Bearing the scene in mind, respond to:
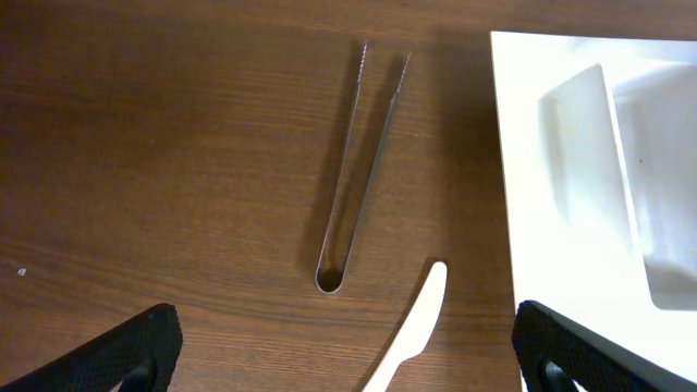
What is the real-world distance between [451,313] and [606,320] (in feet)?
0.36

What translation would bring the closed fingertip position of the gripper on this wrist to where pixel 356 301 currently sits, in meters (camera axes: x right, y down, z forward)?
(0.006, 0.049, 0.186)

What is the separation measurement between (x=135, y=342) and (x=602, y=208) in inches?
12.27

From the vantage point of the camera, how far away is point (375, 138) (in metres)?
0.32

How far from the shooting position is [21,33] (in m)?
0.33

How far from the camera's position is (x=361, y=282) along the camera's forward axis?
28.5 centimetres

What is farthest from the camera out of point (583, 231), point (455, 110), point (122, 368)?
point (455, 110)

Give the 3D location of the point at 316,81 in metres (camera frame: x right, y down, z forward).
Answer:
(-0.031, -0.108, 0.331)

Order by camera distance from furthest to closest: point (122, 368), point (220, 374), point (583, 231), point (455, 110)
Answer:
point (455, 110)
point (583, 231)
point (220, 374)
point (122, 368)

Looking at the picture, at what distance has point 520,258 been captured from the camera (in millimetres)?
245

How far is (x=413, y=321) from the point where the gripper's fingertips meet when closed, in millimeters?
199

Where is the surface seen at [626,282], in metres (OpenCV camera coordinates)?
(0.197, 0.061, 0.249)

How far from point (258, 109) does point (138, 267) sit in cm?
16.6

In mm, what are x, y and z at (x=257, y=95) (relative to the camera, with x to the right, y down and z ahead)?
(-85, -93, 325)

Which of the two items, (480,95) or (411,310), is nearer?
(411,310)

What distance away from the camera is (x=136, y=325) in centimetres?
7.8

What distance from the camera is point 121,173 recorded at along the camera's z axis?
0.989 feet

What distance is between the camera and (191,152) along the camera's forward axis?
30.8 centimetres

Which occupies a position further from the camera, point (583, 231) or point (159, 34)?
point (159, 34)

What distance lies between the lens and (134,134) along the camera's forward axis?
31.1 cm

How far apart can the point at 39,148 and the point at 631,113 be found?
53.6cm

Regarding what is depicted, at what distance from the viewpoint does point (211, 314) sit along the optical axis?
27.5cm

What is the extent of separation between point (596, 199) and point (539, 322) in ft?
0.80

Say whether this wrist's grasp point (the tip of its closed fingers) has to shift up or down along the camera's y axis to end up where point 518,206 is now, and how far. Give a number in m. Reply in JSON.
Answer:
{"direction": "up", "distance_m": 0.027}

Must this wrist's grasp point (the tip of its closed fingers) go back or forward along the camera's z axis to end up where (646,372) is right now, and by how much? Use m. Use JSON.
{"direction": "back", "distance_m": 0.037}

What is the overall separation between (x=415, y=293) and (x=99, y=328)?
24.7 cm

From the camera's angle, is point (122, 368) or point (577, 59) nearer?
point (122, 368)
